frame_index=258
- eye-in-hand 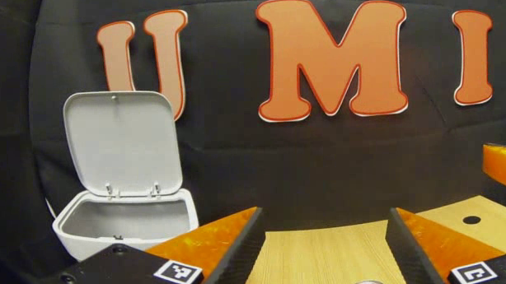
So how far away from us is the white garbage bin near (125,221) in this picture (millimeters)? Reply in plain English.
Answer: I'd say 486 mm.
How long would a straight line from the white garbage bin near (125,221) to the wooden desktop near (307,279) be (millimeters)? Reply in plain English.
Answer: Somewhere around 412 mm.
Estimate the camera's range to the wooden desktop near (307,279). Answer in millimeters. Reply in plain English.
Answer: The depth is 538 mm.
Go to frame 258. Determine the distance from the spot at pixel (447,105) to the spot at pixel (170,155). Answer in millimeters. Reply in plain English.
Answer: 700 mm or so.
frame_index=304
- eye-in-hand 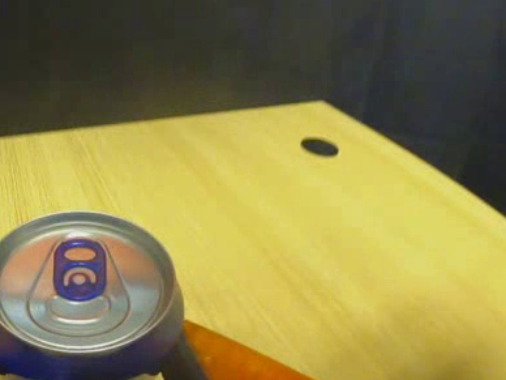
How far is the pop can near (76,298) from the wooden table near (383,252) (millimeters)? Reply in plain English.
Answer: Straight line: 365 mm.
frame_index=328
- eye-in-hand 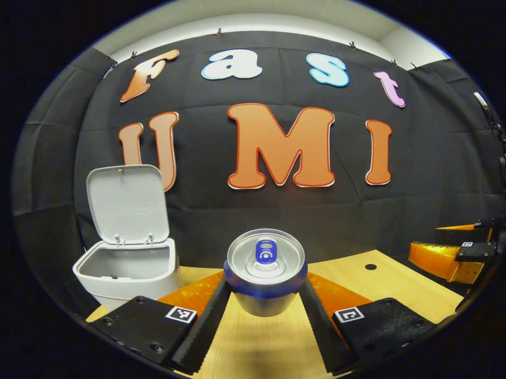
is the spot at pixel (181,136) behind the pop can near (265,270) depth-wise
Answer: Yes.
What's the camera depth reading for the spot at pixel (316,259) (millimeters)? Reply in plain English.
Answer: I'd estimate 636 mm.
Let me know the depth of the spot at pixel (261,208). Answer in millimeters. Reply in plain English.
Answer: Approximately 595 mm.
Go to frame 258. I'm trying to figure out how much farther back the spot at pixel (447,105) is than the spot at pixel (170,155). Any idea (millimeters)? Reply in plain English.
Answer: That's about 92 mm.
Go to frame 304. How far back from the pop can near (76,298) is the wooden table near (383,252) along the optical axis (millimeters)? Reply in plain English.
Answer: Just about 313 mm.
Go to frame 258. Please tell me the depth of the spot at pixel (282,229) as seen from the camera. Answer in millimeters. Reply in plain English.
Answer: 757 mm.
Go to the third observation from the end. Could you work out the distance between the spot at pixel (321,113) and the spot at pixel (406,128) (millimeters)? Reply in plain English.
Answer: Around 236 mm, point to point.
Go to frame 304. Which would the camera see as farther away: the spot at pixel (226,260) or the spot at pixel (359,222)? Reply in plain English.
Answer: It would be the spot at pixel (359,222).
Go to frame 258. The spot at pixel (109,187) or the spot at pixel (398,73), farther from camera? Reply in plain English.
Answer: My answer is the spot at pixel (398,73).
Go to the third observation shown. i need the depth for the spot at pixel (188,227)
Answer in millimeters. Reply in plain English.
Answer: 602 mm or so.
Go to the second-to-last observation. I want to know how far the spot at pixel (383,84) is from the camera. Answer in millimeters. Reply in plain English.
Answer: Maybe 845 mm.
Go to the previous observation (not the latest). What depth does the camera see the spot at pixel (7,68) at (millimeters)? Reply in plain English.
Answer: Looks like 393 mm.
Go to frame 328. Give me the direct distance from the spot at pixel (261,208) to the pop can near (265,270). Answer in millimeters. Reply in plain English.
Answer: About 498 mm.
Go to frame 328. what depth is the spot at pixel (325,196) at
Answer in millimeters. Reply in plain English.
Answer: Depth: 583 mm.
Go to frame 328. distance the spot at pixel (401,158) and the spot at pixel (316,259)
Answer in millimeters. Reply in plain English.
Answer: Looks like 686 mm.
